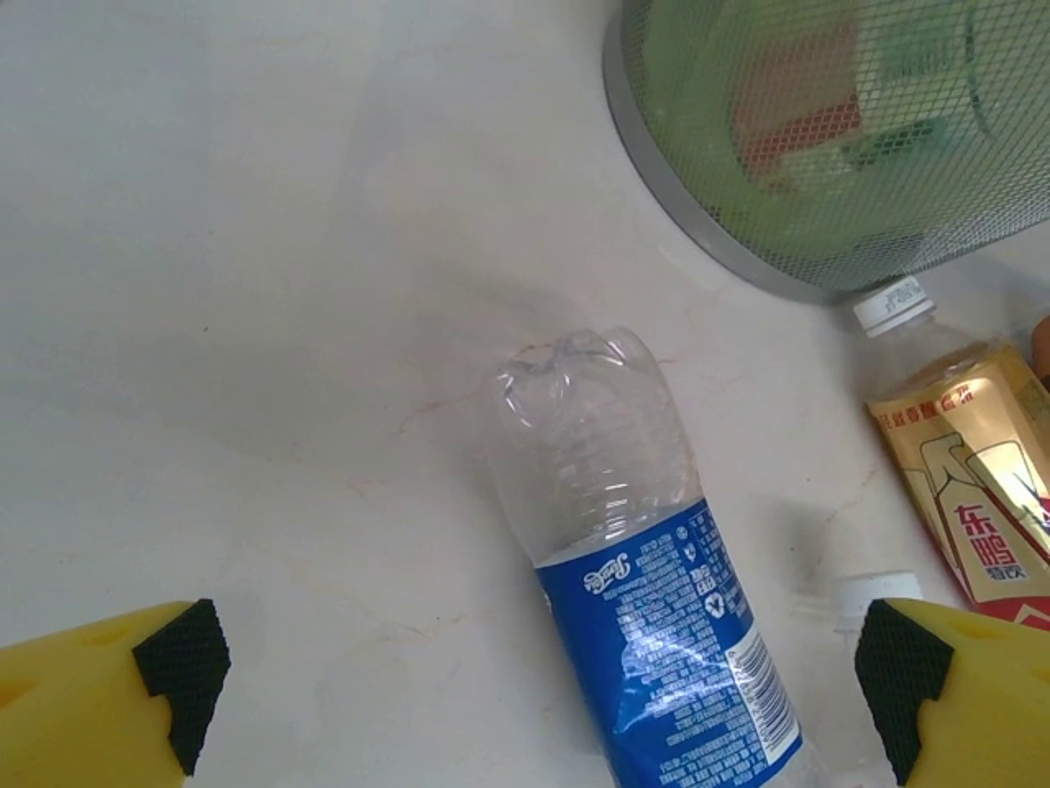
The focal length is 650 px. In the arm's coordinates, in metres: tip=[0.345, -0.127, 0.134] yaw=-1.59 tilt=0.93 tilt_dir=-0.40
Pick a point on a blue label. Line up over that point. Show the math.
Blue label: at (686, 701)
Spot straight below the gripper: (359, 647)
Gap right in the image ≈ 0.082 m
Gap up in the image ≈ -0.014 m
Image right, in the arm's axes = (cos(yaw), sin(yaw)) = (cos(-1.59), sin(-1.59)) = (-0.019, -1.000)
Image up, in the arm's axes = (-sin(yaw), cos(yaw)) = (1.000, -0.019)
Move = gap right * image right + gap up * image up = 0.082 * (-0.019, -1.000) + (-0.014) * (1.000, -0.019) = (-0.016, -0.082) m
Goal = tip + move = (0.345, -0.127) + (-0.016, -0.082) = (0.329, -0.209) m
Length of the move = sqrt((-0.016)^2 + (-0.082)^2) = 0.084 m
Lined up to begin with (within 0.02 m)? 0.084 >= 0.02, so no
